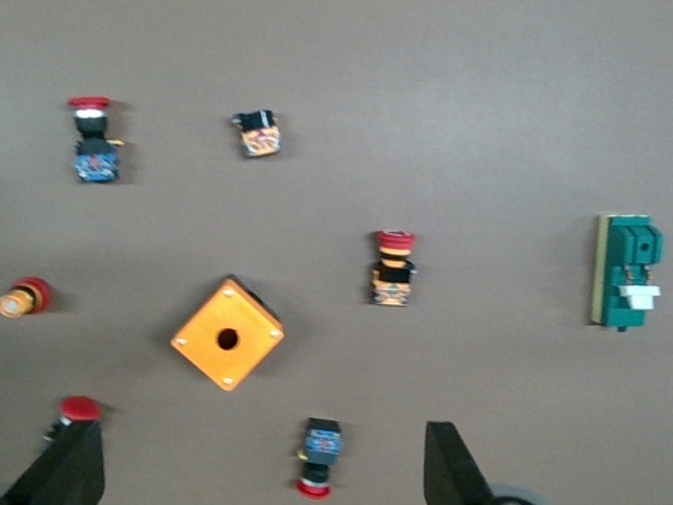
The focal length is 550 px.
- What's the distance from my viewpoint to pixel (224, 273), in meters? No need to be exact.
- Approx. 0.56 meters.
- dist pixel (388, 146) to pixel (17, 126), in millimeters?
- Approx. 362 millimeters.
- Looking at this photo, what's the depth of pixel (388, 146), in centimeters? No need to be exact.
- Approx. 56 centimeters.
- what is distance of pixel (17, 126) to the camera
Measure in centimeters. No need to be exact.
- Approx. 51 centimeters.
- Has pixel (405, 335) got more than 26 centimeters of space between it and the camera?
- Yep.
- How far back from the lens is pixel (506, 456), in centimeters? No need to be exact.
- Approx. 63 centimeters.
